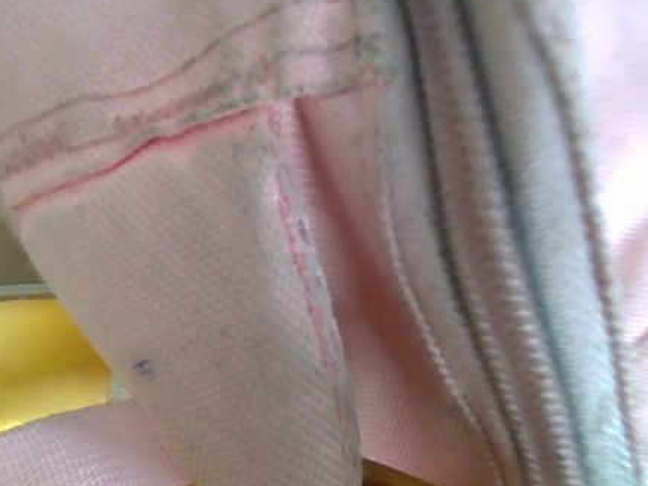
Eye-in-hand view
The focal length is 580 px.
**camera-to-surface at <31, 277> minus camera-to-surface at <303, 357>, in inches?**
About 4.4 inches further away.

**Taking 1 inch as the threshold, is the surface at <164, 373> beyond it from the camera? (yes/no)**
Yes.

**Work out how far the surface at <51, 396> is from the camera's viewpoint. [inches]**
I'd say 6.3 inches.

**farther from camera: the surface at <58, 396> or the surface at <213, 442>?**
The surface at <58, 396> is the farther one.

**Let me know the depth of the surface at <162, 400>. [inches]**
Roughly 2.7 inches from the viewpoint.

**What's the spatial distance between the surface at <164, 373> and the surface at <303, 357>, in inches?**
They're about 0.7 inches apart.

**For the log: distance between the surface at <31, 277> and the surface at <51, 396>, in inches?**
Straight line: 1.6 inches.

